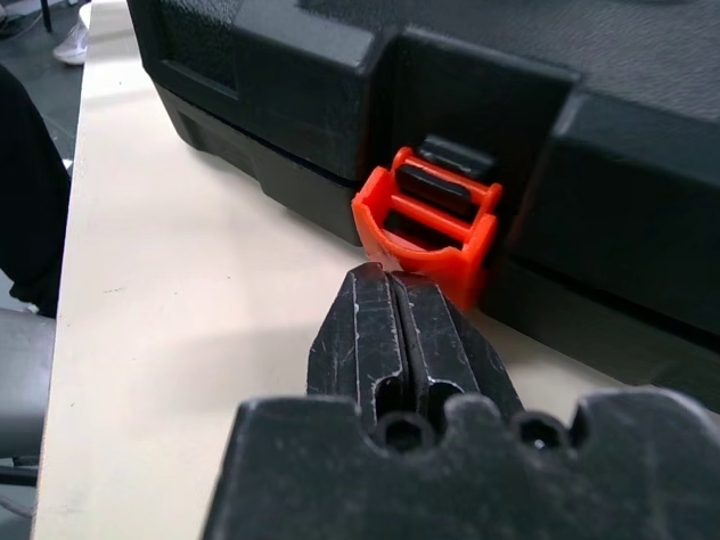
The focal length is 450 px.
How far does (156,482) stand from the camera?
96 mm

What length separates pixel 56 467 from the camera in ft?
0.32

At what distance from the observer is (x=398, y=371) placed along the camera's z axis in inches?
2.42

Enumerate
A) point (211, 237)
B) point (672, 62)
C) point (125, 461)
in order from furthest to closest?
point (211, 237) > point (125, 461) > point (672, 62)

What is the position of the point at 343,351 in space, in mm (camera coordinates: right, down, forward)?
(-2, 12, 66)

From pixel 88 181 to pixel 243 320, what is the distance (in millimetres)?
85

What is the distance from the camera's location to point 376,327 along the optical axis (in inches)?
2.73

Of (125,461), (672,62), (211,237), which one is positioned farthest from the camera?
(211,237)

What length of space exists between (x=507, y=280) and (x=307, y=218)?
6.5 centimetres

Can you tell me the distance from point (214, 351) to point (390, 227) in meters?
0.06

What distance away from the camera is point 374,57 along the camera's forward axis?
0.09 m

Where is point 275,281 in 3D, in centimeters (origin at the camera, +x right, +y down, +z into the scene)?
(-2.4, 0.3, 12.7)

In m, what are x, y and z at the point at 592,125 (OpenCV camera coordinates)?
(0.037, -0.023, 0.072)

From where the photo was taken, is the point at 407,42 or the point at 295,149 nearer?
the point at 407,42

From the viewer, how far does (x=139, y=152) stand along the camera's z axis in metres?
0.17

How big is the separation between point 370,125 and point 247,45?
0.108 ft

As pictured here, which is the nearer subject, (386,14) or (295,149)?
(386,14)

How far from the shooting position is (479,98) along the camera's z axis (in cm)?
8.6

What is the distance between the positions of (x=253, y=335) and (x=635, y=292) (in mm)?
87

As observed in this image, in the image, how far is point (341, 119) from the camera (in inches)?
3.77

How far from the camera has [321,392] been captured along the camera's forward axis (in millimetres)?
60

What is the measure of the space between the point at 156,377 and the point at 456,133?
9.1 cm
